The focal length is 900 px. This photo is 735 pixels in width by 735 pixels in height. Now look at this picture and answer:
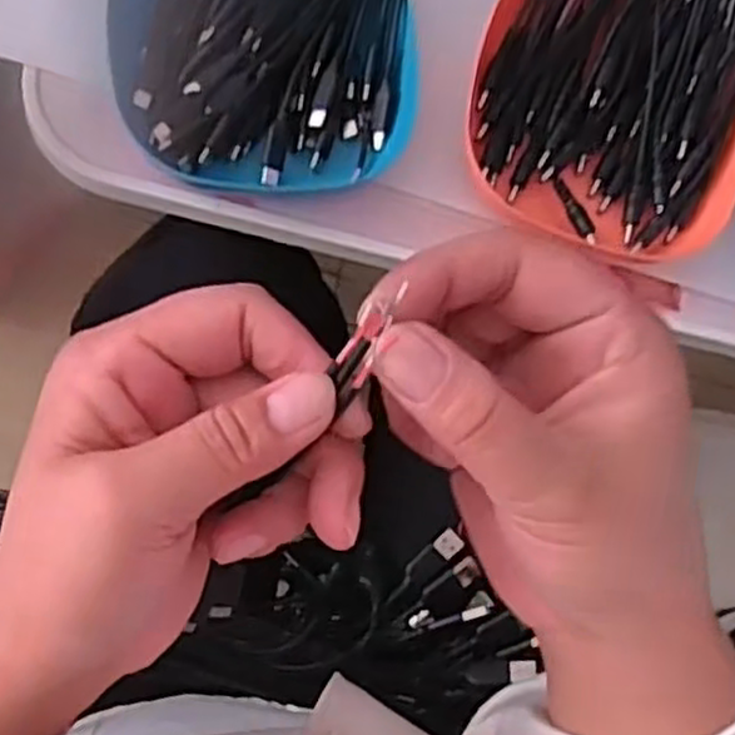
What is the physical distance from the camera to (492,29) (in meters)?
0.466

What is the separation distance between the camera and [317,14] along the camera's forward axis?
0.455 m

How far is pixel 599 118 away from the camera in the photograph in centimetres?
48.2

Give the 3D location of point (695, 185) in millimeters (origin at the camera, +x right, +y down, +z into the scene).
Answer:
(157, -83, 484)

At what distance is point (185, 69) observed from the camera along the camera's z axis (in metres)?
0.441

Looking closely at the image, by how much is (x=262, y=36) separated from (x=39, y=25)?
0.104m

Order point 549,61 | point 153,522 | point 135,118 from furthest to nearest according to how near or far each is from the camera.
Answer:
point 549,61 → point 135,118 → point 153,522

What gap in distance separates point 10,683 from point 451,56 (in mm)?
348

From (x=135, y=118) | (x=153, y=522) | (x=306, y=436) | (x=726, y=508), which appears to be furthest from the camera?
(x=726, y=508)

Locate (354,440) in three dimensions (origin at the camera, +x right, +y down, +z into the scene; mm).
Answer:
(-4, 21, 240)

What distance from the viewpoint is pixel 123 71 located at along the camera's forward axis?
17.07 inches

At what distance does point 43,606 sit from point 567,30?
0.393m

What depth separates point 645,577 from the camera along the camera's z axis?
0.243m

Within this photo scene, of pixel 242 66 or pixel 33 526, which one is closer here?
pixel 33 526

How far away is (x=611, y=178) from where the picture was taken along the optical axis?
1.590 ft

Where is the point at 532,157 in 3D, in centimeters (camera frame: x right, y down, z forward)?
(7.7, -9.6, 47.6)

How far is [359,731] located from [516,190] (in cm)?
27.3

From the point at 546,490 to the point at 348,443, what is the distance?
52 millimetres

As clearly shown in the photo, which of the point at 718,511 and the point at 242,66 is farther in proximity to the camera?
the point at 718,511

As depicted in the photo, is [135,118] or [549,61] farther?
[549,61]

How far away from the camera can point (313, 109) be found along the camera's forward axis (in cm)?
44.7

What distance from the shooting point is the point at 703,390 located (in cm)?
112.7

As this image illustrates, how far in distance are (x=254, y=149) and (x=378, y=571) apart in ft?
0.725
